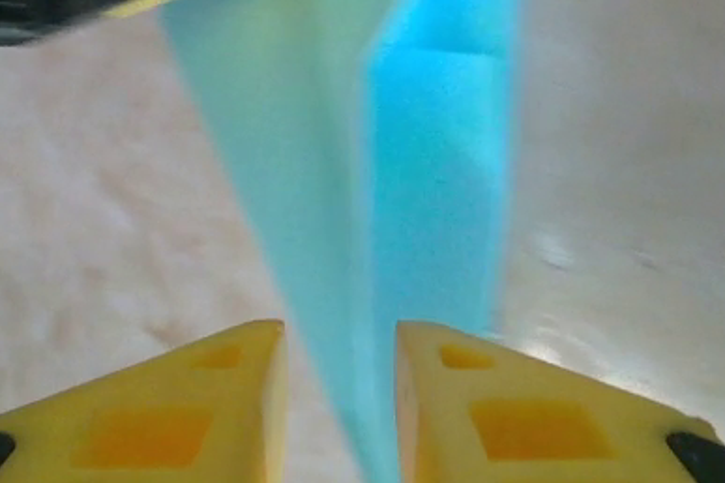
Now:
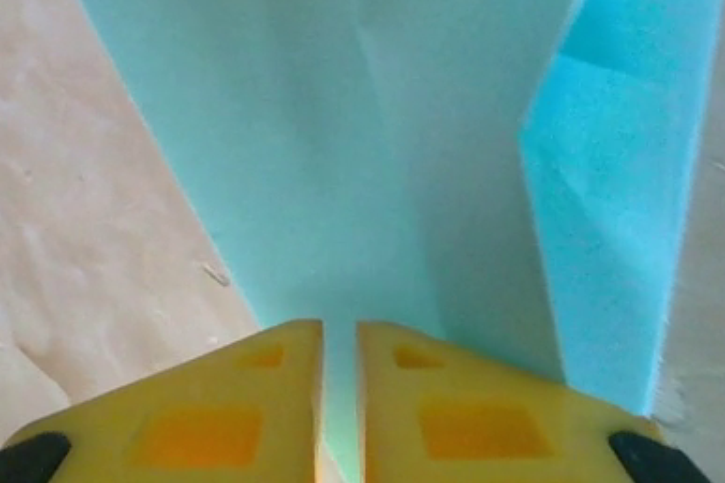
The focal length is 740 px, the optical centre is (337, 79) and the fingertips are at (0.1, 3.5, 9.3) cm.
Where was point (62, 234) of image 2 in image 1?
[177, 230]
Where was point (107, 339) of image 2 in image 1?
[210, 305]
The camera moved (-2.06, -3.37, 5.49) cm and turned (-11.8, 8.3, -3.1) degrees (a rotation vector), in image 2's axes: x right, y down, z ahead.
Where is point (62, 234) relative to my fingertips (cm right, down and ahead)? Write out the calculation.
Match in image 1: (177, 230)
Lens distortion: small
With the camera's turn undone = (177, 230) rotated by (11.8, -8.3, 3.1) degrees = (60, 67)
Parallax in y = 67 - 234 = -167 px
Pixels from centre = 67 - 79 = -12 px
Depth = (focal length * move down - pixels from centre * move ahead) / parallax = (740 * (-3.37) - (-12) * 5.49) / (-167) = (-2493.8 - (-65.88)) / (-167) = -2427.92 / (-167) = 14.5 cm
Right of the camera = (x - centre x) * depth / focal length = (62 - 337) * 14.5 / 740 = -5.4 cm
Down from the camera = (y - centre y) * depth / focal length = (234 - 79) * 14.5 / 740 = 3.0 cm
From the fingertips = (right, down, depth) - fingertips = (-5.4, 3.0, 14.5) - (0.1, 3.5, 9.3) = (-5.5, -0.5, 5.2) cm
Is that point where the fingertips would close? no
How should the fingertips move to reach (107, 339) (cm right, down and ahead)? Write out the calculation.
Match in image 1: (210, 305)
Lens distortion: small
With the camera's turn undone = (210, 305) rotated by (11.8, -8.3, 3.1) degrees = (95, 141)
Parallax in y = 141 - 339 = -198 px
Pixels from centre = 141 - 79 = 62 px
Depth = (focal length * move down - pixels from centre * move ahead) / parallax = (740 * (-3.37) - 62 * 5.49) / (-198) = (-2493.8 - 340.38) / (-198) = -2834.18 / (-198) = 14.3 cm
Right of the camera = (x - centre x) * depth / focal length = (107 - 337) * 14.3 / 740 = -4.4 cm
Down from the camera = (y - centre y) * depth / focal length = (339 - 79) * 14.3 / 740 = 5.0 cm
From the fingertips = (right, down, depth) - fingertips = (-4.4, 5.0, 14.3) - (0.1, 3.5, 9.3) = (-4.5, 1.5, 5.0) cm
Is that point where the fingertips would close? no
